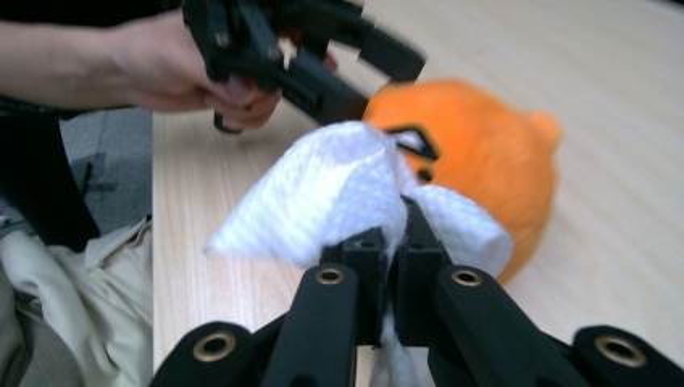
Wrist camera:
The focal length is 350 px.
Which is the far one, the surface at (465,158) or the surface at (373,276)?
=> surface at (465,158)
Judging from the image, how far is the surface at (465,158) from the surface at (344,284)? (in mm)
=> 97
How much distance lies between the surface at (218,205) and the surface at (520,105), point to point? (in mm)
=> 269
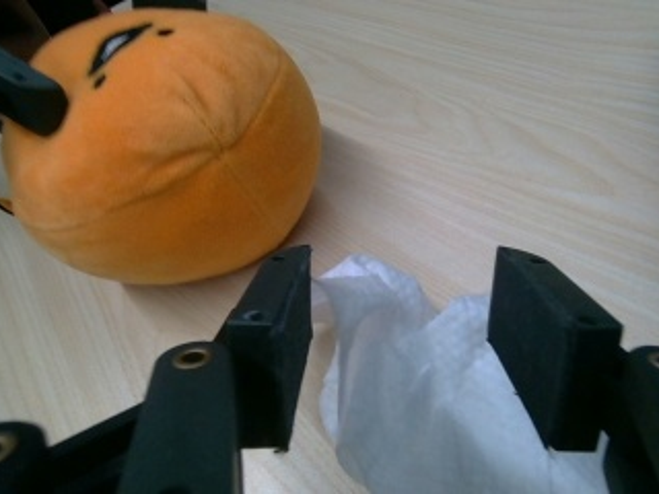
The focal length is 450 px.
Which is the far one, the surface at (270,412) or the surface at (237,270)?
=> surface at (237,270)
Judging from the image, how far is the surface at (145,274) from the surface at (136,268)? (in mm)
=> 5
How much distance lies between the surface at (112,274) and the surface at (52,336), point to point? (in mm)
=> 66
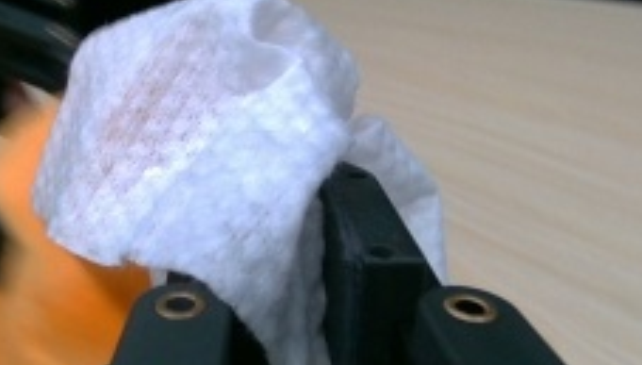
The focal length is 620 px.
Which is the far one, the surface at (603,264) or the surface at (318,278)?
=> surface at (603,264)
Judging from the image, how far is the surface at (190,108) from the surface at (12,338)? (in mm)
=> 64
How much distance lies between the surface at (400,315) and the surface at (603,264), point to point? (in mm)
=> 228
